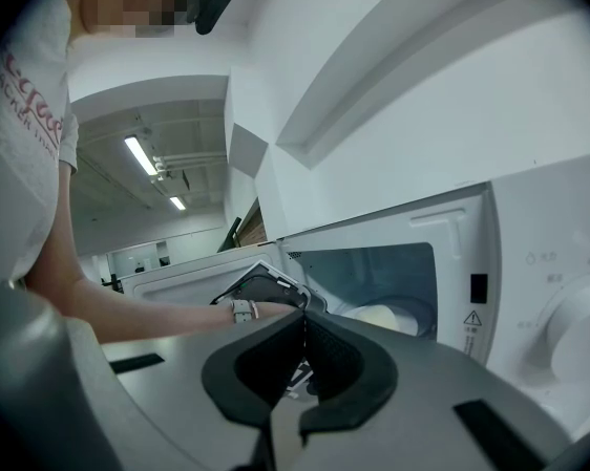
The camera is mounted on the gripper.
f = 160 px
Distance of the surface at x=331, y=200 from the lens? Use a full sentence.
From the viewpoint of this photo, the surface at x=331, y=200 is 26.7 inches away.
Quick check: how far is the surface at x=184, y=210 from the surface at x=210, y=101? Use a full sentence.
The real-world distance between the surface at x=184, y=210 and the surface at x=210, y=101 is approximately 150.3 inches.
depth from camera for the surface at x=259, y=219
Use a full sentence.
The range from the camera to the surface at x=259, y=219 is 75.2 inches.
